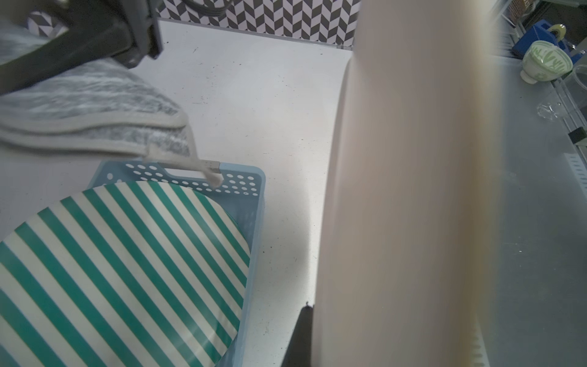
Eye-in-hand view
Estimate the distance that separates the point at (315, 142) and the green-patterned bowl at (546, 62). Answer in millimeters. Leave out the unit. 572
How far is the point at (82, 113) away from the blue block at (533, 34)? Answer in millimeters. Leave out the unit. 848
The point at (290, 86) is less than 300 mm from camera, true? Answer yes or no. no
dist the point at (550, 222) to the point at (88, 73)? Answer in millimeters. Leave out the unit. 677
